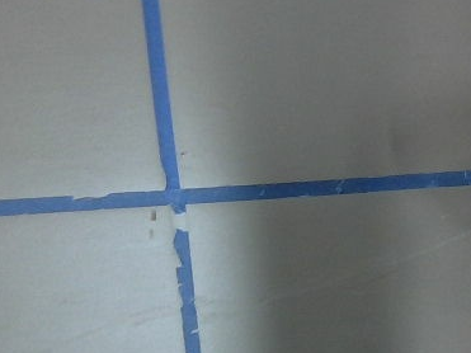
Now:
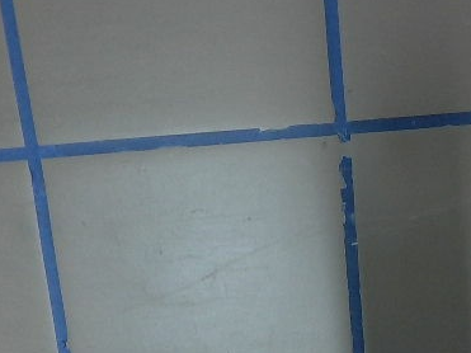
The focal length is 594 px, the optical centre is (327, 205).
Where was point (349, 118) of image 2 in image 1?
[183, 186]
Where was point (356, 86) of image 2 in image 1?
[190, 148]
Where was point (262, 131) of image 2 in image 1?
[75, 199]
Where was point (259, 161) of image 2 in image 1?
[75, 235]
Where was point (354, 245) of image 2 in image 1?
[195, 333]
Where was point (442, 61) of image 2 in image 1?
[294, 120]
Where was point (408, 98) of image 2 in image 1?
[254, 162]
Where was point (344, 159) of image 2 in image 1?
[179, 233]
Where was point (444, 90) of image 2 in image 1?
[299, 154]
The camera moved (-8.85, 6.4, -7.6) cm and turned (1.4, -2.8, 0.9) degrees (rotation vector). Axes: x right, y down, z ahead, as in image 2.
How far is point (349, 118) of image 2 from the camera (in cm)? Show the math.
Match in image 1: (183, 186)
Lens distortion: small
Corrected for the turn = (183, 186) rotated by (-1.4, 2.8, -0.9) degrees = (213, 203)
Disparity in x = 213 - 349 = -136 px
Pixels from centre = 213 - 327 = -114 px
Depth = (focal length * move right - pixels from centre * move ahead) / disparity = (594 * (-8.85) - (-114) * (-7.6)) / (-136) = (-5256.9 - 866.4) / (-136) = -6123.3 / (-136) = 45.0 cm
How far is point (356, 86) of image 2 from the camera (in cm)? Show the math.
Match in image 1: (190, 148)
Lens distortion: small
Corrected for the turn = (190, 148) rotated by (-1.4, 2.8, -0.9) degrees = (220, 165)
Disparity in x = 220 - 356 = -136 px
Pixels from centre = 220 - 327 = -107 px
Depth = (focal length * move right - pixels from centre * move ahead) / disparity = (594 * (-8.85) - (-107) * (-7.6)) / (-136) = (-5256.9 - 813.2) / (-136) = -6070.1 / (-136) = 44.6 cm
